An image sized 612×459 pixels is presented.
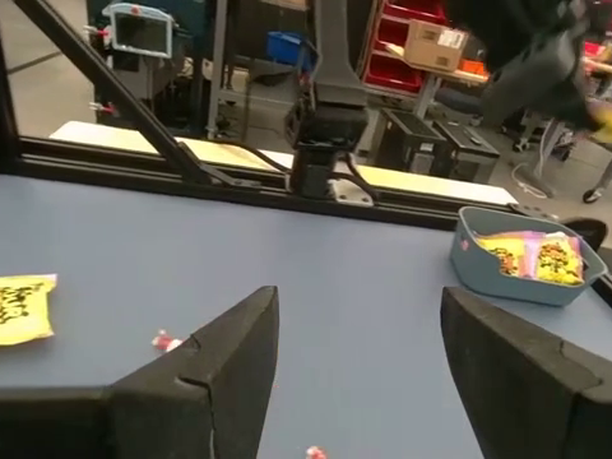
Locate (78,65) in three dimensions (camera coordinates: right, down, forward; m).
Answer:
(-0.231, -0.167, 0.427)

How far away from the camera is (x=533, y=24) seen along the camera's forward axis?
274mm

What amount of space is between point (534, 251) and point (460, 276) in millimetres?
84

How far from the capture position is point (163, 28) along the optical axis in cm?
222.7

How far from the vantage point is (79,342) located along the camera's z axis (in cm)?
30.5

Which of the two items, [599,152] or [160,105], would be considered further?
[599,152]

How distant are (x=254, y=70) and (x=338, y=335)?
118.82 inches

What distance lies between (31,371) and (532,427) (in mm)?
313

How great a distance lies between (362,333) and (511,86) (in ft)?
0.75

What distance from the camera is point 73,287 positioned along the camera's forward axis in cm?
34.9

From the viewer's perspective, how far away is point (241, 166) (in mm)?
570

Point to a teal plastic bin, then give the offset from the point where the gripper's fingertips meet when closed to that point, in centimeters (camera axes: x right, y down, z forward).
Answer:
[527, 260], offset (22.4, 1.5, 32.6)

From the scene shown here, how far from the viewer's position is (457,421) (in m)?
0.30

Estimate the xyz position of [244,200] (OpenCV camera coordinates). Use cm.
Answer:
(-7.6, -3.5, 51.3)

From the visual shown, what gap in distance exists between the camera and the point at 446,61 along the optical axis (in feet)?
8.48

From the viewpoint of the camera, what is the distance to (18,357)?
28.6 cm

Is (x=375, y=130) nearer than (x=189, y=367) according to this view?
No

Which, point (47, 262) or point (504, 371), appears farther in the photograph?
point (47, 262)
